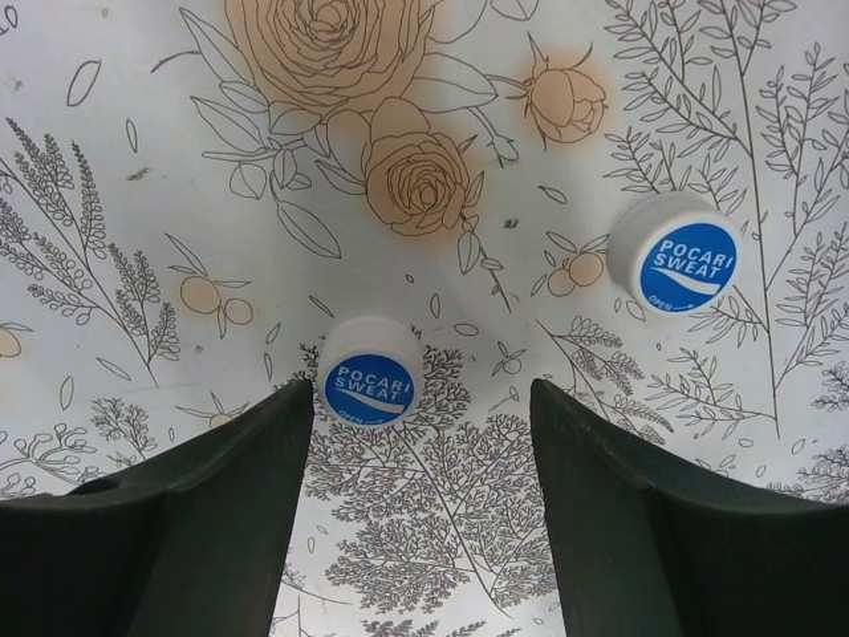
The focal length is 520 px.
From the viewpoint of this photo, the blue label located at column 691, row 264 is 5.1 inches away.
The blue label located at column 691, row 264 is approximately 0.9 inches in width.
